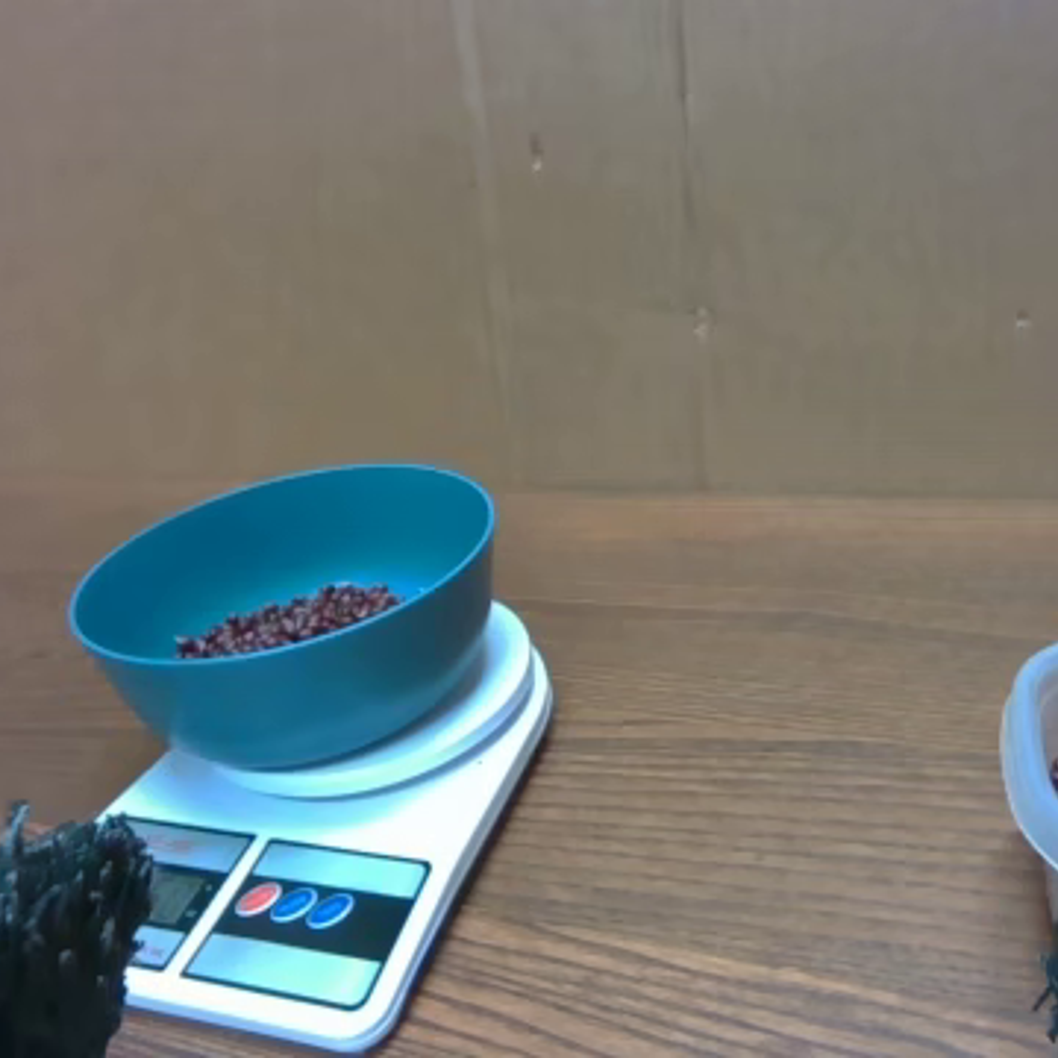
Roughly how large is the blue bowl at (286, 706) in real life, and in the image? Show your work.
True size ≈ 13.7 cm
Opposite edges: (100, 669), (488, 572)
Size in the image = √((488 - 100)² + (669 - 572)²) = 400 px
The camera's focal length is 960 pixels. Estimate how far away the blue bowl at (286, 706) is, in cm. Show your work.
Depth = focal length × true size / size in the image = 960 × 13.7 / 400 = 32.9 cm
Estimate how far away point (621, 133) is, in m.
0.574
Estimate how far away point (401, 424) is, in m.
0.707
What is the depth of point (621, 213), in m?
0.594
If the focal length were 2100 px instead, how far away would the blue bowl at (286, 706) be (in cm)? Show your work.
Depth = focal length × true size / size in the image = 2100 × 13.7 / 400 = 71.9 cm
